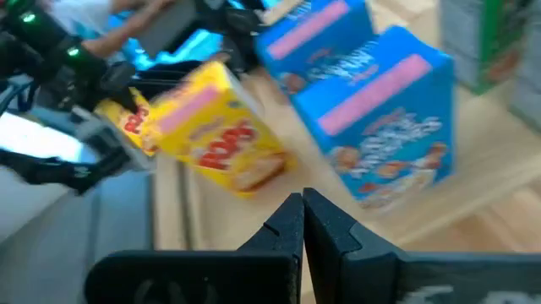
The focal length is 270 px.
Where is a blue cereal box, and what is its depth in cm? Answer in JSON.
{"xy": [374, 109], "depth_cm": 12.7}
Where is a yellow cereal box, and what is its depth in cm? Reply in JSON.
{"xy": [209, 131], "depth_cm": 21.7}
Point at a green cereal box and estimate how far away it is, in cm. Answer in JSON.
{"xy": [483, 24], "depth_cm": 17.4}
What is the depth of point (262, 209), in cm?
27.7
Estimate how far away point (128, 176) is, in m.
2.270
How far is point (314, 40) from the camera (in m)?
0.174
